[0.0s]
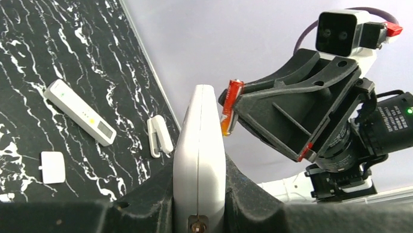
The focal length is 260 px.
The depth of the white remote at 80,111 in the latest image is 18.1 in.
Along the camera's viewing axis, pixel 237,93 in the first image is 7.8 in out.
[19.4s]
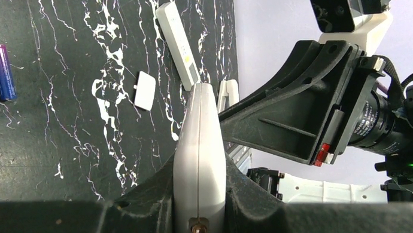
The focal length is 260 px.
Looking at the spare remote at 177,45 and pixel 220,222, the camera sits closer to pixel 220,222.
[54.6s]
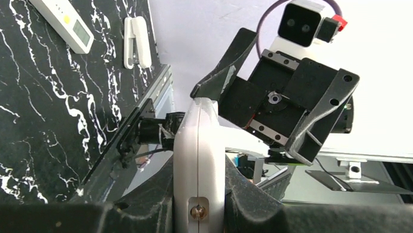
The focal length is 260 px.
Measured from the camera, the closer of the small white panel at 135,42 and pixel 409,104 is the small white panel at 135,42.
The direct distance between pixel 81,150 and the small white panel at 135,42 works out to 10.1 in.
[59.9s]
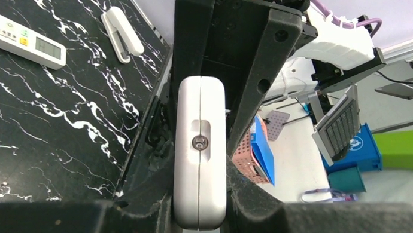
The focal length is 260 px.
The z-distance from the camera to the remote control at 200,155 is 3.2 in.
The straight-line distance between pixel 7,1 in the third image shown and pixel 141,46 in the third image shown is 10.6 in.
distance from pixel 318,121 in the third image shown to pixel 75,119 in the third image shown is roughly 13.4 in
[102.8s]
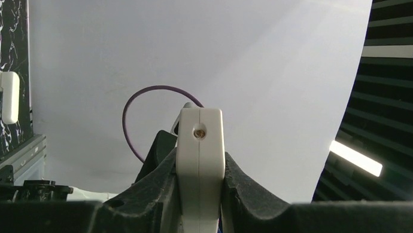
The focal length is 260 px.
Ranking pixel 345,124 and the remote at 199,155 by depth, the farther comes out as pixel 345,124.
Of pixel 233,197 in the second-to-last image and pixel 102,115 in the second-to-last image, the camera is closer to pixel 233,197 in the second-to-last image.
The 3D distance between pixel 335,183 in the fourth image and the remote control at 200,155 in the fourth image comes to 106.4 in.
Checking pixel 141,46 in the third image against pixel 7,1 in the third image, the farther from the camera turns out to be pixel 141,46 in the third image.
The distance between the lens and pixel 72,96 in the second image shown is 10.3 in.
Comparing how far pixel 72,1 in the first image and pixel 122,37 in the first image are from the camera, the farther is pixel 122,37 in the first image.
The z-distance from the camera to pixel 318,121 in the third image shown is 10.1 in.
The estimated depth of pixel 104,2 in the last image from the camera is 27.2 in.
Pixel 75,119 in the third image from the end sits 15.6 in from the camera.
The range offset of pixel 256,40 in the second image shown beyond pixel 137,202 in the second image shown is 28.5 in.
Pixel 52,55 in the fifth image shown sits 27.6 in from the camera.
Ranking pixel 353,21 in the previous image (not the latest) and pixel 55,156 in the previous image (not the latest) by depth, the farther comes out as pixel 353,21 in the previous image (not the latest).
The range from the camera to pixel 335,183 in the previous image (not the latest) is 95.0 in.
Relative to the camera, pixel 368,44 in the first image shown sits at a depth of 9.8 in.
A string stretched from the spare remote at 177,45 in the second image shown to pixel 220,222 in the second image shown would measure 14.5 in.
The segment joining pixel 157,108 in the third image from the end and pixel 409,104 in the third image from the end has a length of 29.6 in.
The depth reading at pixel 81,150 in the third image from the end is 16.1 in.
